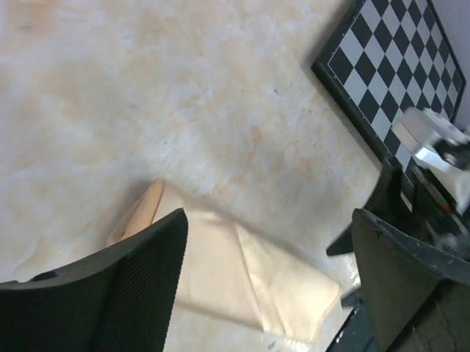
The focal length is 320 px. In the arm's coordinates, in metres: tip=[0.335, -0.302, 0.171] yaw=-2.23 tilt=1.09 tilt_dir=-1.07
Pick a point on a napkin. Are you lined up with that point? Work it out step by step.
Napkin: at (247, 271)
Spot straight below the gripper: (159, 210)
Offset right in the image ≈ 0.094 m
Offset up in the image ≈ -0.065 m
Image right, in the arm's axes = (cos(yaw), sin(yaw)) = (cos(-2.23), sin(-2.23)) = (-0.612, -0.790)
Image up, in the arm's axes = (-sin(yaw), cos(yaw)) = (0.790, -0.612)
Move = offset right × image right + offset up × image up = 0.094 × (-0.612, -0.790) + (-0.065) × (0.790, -0.612) = (-0.109, -0.034) m
Target = tip + move = (0.335, -0.302) + (-0.109, -0.034) = (0.226, -0.336) m
Length of the move = √((-0.109)² + (-0.034)²) = 0.114 m
Lined up (within 0.02 m)? 0.114 ≥ 0.02, so no
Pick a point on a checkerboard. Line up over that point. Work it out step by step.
Checkerboard: at (385, 65)
Spot straight below the gripper: (159, 210)
Offset right in the image ≈ 0.309 m
Offset up in the image ≈ 0.203 m
Image right, in the arm's axes = (cos(yaw), sin(yaw)) = (cos(-2.23), sin(-2.23)) = (-0.612, -0.790)
Image up, in the arm's axes = (-sin(yaw), cos(yaw)) = (0.790, -0.612)
Move = offset right × image right + offset up × image up = 0.309 × (-0.612, -0.790) + 0.203 × (0.790, -0.612) = (-0.029, -0.368) m
Target = tip + move = (0.335, -0.302) + (-0.029, -0.368) = (0.306, -0.670) m
Length of the move = √((-0.029)² + (-0.368)²) = 0.369 m
Lined up to begin with (within 0.02 m)? 0.369 ≥ 0.02, so no
